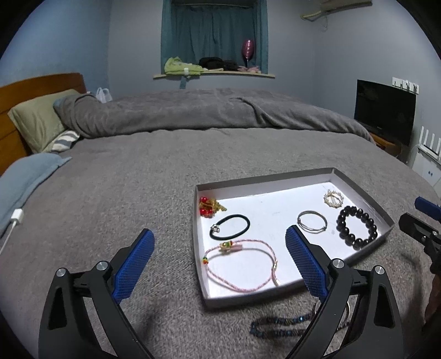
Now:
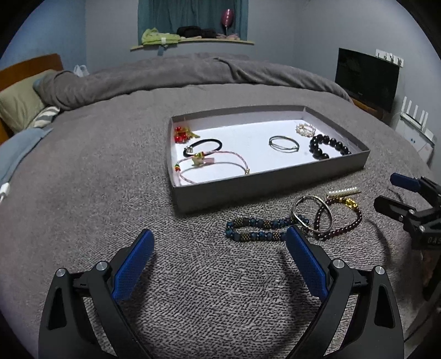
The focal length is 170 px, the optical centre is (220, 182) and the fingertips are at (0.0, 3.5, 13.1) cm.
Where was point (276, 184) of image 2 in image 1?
[300, 284]
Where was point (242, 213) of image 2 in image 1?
[267, 311]
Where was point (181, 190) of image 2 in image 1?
[212, 300]
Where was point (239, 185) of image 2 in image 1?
[268, 293]
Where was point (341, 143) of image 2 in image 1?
[367, 214]
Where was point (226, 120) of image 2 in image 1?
[253, 188]
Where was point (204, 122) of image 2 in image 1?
[231, 191]
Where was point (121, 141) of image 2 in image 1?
[142, 202]
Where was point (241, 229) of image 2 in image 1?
[264, 326]
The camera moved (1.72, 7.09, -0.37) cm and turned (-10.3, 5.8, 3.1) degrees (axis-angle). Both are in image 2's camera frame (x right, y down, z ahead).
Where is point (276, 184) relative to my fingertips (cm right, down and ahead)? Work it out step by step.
In image 1: (300, 284)
Lens distortion: too large to triangulate
Depth by eye ≈ 16.2 cm
Right of the camera ≈ 5.5 cm
Down from the camera ≈ 0.2 cm
From the fingertips = (right, down, depth) − fingertips = (5.5, 0.2, 16.2) − (0.0, 3.5, 13.1) = (5.5, -3.3, 3.1) cm
Would closing now pinch that exact spot? no
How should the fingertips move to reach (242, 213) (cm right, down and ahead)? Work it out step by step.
In image 1: (267, 311)
Lens distortion: too large to triangulate
Depth by eye ≈ 15.6 cm
Right of the camera = (x − centre x) × depth / focal length = (242 − 220) × 15.6 / 170 = 2.0 cm
Down from the camera = (y − centre y) × depth / focal length = (213 − 182) × 15.6 / 170 = 2.8 cm
From the fingertips = (right, down, depth) − fingertips = (2.0, 2.8, 15.6) − (0.0, 3.5, 13.1) = (2.0, -0.7, 2.5) cm
Would closing now pinch that exact spot? no
